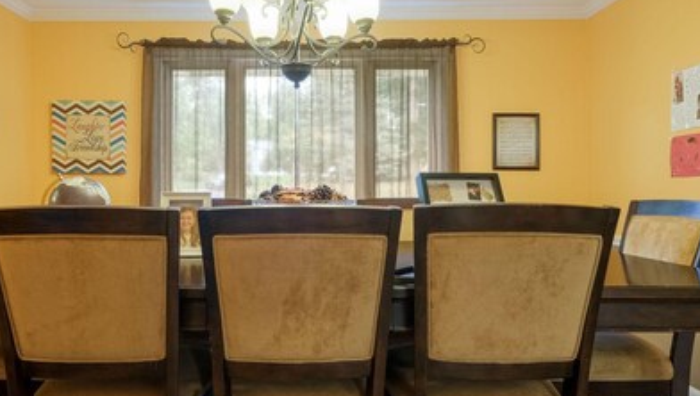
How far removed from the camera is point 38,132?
11.7 feet

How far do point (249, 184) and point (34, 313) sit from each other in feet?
8.65

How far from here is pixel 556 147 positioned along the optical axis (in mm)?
4046

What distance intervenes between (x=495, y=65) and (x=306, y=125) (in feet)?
4.59

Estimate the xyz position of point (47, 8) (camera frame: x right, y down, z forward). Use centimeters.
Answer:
(-213, -134, 354)

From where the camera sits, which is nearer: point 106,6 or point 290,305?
point 290,305

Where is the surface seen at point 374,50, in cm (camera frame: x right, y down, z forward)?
(14, -101, 382)

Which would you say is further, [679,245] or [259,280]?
[679,245]

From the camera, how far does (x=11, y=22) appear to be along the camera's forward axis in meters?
3.38

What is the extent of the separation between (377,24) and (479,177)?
1.43 m

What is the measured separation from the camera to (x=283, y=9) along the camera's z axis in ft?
7.83

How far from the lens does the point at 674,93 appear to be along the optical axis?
324cm

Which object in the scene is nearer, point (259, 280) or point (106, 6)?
point (259, 280)

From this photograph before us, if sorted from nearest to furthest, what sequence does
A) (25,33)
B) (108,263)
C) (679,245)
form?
(108,263) → (679,245) → (25,33)

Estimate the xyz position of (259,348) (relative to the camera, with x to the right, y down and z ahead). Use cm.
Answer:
(-21, 35, 118)

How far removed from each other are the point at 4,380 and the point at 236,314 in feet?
2.81

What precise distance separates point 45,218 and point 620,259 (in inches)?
71.3

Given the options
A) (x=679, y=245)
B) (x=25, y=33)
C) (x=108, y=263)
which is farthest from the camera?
(x=25, y=33)

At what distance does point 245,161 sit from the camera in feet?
12.1

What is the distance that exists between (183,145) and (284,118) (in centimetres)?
75

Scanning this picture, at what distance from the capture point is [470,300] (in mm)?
1228

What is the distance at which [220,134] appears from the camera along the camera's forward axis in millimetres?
3693

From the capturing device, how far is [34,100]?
3570mm
